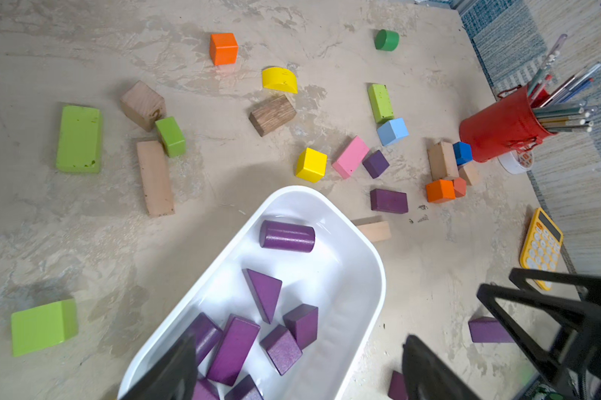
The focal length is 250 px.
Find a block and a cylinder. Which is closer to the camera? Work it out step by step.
Block: at (44, 325), depth ≈ 19.0 cm
Cylinder: at (281, 235), depth ≈ 27.6 cm
Compare the depths: 19.0 < 27.6
Answer: block
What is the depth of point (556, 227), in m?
0.52
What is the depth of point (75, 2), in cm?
27.9
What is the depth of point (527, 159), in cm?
52.9
